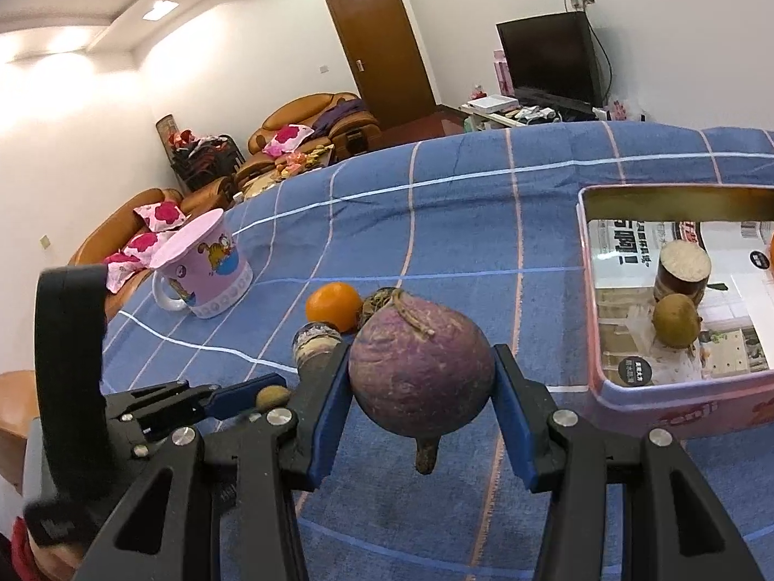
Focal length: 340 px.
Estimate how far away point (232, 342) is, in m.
0.250
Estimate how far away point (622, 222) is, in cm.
20.6
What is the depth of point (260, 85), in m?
3.343
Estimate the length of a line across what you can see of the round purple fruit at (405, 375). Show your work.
True span ~ 4.2 cm
Endpoints: (370, 419), (457, 311)
Apparent span = sqrt((457 - 370)**2 + (419 - 311)**2) = 139 px
